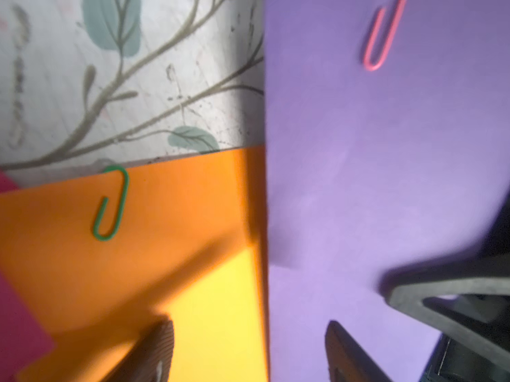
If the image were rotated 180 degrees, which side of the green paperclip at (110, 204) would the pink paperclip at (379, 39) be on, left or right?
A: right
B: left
B
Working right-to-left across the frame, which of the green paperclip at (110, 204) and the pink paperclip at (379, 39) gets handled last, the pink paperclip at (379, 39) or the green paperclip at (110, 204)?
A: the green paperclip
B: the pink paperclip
A
